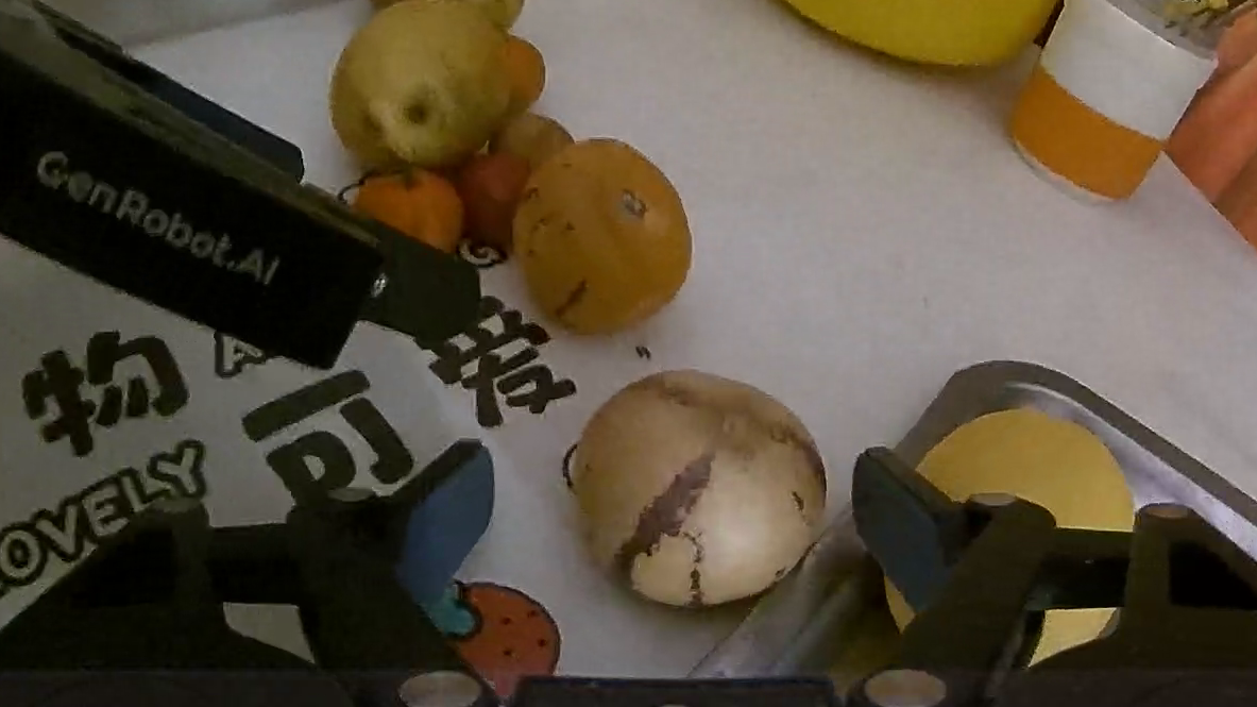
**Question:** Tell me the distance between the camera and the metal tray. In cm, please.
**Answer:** 20.0 centimeters

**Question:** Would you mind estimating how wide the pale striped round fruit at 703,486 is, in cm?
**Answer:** 4.7 centimeters

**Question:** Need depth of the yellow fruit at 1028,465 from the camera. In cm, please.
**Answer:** 13.8 centimeters

